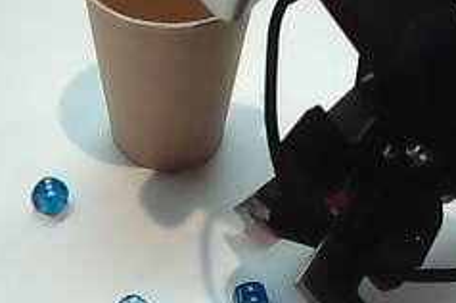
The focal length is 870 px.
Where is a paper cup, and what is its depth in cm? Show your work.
Pixel: (169, 56)
Opposite edges: (98, 59), (244, 26)
Size in pixels = sqrt((244 - 98)^2 + (59 - 26)^2) = 150 px
True size: about 6.0 cm
Distance from the camera = focal length * true size / size in pixels = 870 * 6.0 / 150 = 34.8 cm
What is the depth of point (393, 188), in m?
0.268
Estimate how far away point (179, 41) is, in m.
0.323
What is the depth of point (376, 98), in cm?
28.1
